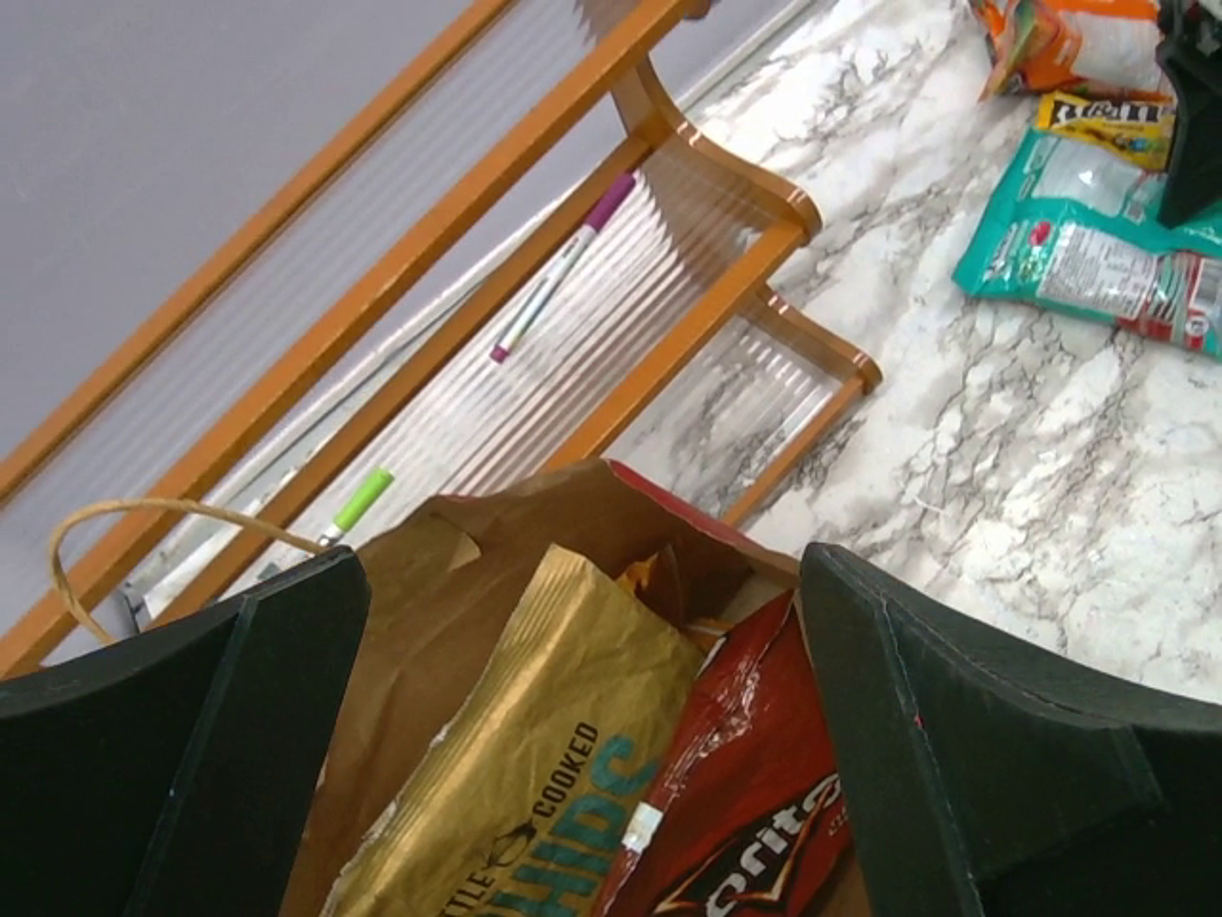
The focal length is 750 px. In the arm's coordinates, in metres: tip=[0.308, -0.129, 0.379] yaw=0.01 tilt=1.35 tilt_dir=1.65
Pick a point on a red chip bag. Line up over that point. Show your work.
Red chip bag: pixel (736, 831)
Where the gripper would land: (719, 688)
Gap right in the picture ≈ -0.004 m
Gap up in the picture ≈ -0.048 m
Picture right, in the arm's axes = (cos(yaw), sin(yaw)) = (cos(0.01), sin(0.01)) = (1.000, 0.010)
Picture up, in the arm's axes = (-sin(yaw), cos(yaw)) = (-0.010, 1.000)
Move = gap right × picture right + gap up × picture up = -0.004 × (1.000, 0.010) + (-0.048) × (-0.010, 1.000) = (-0.004, -0.048) m
New position = tip + move = (0.308, -0.129) + (-0.004, -0.048) = (0.304, -0.177) m
Length of the move = √((-0.004)² + (-0.048)²) = 0.048 m
Lined up already (within 0.02 m)? 0.048 ≥ 0.02, so no
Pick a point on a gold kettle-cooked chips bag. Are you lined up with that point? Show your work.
Gold kettle-cooked chips bag: pixel (510, 816)
Where the gripper would land: (719, 688)
Gap right in the picture ≈ -0.081 m
Gap up in the picture ≈ -0.041 m
Picture right, in the arm's axes = (cos(yaw), sin(yaw)) = (cos(0.01), sin(0.01)) = (1.000, 0.010)
Picture up, in the arm's axes = (-sin(yaw), cos(yaw)) = (-0.010, 1.000)
Move = gap right × picture right + gap up × picture up = -0.081 × (1.000, 0.010) + (-0.041) × (-0.010, 1.000) = (-0.081, -0.042) m
New position = tip + move = (0.308, -0.129) + (-0.081, -0.042) = (0.227, -0.171) m
Length of the move = √((-0.081)² + (-0.042)²) = 0.091 m
Lined up (within 0.02 m)? 0.091 ≥ 0.02, so no
